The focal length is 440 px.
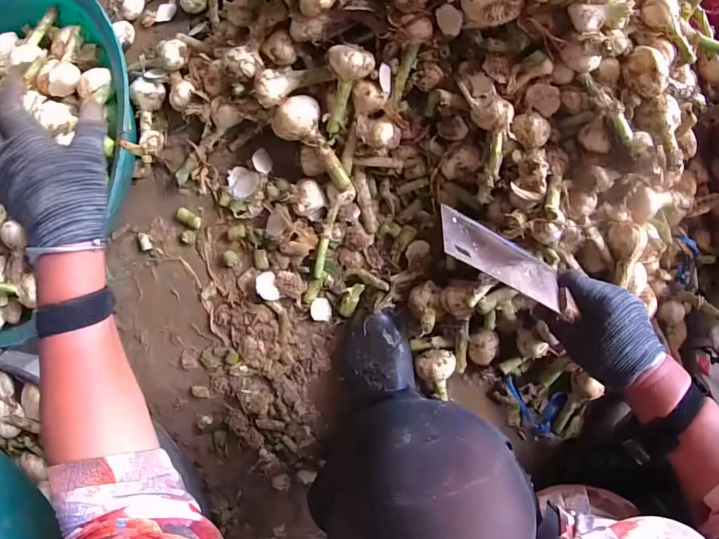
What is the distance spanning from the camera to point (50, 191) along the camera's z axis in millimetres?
249

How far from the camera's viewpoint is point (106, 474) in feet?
0.773

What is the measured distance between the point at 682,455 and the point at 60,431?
1.634ft

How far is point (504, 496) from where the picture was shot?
0.648 ft

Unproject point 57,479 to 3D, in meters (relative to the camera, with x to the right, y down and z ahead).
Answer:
(-0.206, 0.137, 0.224)

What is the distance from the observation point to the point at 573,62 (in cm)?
40.5

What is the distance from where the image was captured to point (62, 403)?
23.9 cm

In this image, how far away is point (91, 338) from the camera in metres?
0.258

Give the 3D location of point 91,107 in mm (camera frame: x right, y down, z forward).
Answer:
(-205, -134, 283)

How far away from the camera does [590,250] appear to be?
50.5 cm

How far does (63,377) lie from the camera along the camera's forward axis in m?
0.242

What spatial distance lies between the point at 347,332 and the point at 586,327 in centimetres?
34.9

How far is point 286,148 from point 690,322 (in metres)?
0.720

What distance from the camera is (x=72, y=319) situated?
25.3cm

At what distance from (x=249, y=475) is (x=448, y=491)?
555mm

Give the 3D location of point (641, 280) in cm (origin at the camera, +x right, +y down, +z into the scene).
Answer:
(36.2, 0.4, 48.5)
